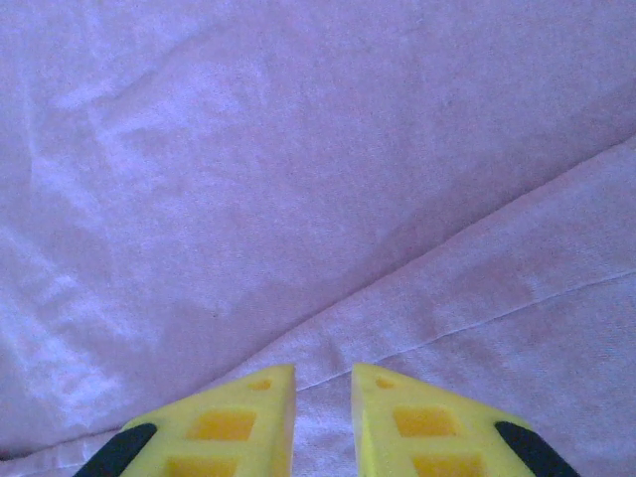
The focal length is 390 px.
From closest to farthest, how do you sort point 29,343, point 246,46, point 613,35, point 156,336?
1. point 613,35
2. point 246,46
3. point 156,336
4. point 29,343

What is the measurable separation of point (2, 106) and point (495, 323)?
240 millimetres

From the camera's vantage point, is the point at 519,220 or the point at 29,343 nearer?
the point at 519,220

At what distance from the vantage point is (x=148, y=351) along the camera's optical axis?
173mm

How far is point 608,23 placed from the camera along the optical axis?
0.323ft

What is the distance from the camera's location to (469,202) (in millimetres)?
116

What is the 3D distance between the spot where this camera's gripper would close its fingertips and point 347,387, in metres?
0.05

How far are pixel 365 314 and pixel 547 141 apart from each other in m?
0.08

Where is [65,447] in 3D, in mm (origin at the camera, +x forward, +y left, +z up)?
(198, 132, -109)

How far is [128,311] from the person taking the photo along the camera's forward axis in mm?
175

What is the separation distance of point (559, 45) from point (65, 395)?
0.833 feet

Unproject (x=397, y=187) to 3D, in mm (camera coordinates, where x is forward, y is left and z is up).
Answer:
(123, -24, 15)

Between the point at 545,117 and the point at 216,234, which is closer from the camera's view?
the point at 545,117

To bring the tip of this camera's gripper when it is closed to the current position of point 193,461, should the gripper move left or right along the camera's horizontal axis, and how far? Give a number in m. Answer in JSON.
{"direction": "left", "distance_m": 0.020}

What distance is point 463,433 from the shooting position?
0.06m

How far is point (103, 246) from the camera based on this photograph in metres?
0.18

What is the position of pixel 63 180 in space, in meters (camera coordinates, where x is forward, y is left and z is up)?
(0.181, 0.122, 0.026)

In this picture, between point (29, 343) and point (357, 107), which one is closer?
point (357, 107)

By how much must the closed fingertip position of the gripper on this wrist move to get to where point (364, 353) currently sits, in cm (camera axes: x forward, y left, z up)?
(4.2, -1.4, -0.6)

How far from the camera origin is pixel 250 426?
69 millimetres

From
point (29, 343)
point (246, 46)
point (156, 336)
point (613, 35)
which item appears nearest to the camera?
point (613, 35)

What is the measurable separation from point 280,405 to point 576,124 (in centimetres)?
10.3

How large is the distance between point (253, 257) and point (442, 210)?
0.231 feet

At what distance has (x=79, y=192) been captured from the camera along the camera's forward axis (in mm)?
177

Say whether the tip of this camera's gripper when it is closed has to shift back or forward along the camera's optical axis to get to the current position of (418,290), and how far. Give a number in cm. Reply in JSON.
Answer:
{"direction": "forward", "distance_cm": 3.1}

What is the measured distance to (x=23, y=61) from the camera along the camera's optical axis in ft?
0.59

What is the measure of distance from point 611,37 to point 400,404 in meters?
0.10
